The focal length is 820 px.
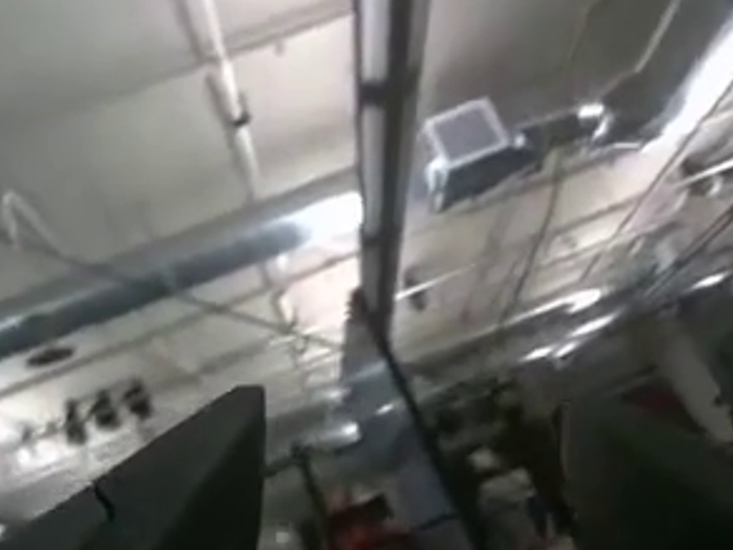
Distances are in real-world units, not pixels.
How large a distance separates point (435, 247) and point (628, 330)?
4.115ft

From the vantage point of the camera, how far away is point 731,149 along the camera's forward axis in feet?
12.847

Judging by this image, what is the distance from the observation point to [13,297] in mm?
3064

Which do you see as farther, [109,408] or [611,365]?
[611,365]

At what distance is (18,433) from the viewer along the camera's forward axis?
3.624 metres

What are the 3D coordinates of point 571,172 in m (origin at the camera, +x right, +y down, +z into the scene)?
(0.923, -0.466, 3.737)

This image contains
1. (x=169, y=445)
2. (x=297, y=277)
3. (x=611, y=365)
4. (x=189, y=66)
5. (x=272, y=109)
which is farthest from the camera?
(x=611, y=365)

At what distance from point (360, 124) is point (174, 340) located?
146.5 centimetres

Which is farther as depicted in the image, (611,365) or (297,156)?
(611,365)

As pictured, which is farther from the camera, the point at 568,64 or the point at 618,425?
the point at 568,64

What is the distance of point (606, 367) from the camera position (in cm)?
432.7

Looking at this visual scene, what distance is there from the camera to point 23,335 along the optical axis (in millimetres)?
3145

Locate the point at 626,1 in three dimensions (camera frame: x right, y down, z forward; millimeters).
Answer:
(923, -975, 2939)

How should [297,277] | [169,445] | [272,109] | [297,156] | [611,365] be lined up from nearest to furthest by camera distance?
[169,445] → [272,109] → [297,156] → [297,277] → [611,365]

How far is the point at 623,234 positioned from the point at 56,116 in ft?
9.551

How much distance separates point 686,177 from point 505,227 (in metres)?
0.926

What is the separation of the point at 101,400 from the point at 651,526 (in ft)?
13.110

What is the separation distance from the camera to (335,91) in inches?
106.26

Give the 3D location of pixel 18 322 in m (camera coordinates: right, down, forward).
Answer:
(-1.343, 0.184, 3.109)

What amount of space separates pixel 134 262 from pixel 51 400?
0.970 meters

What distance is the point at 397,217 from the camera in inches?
131.31

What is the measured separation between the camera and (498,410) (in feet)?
5.694

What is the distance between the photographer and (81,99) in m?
2.316
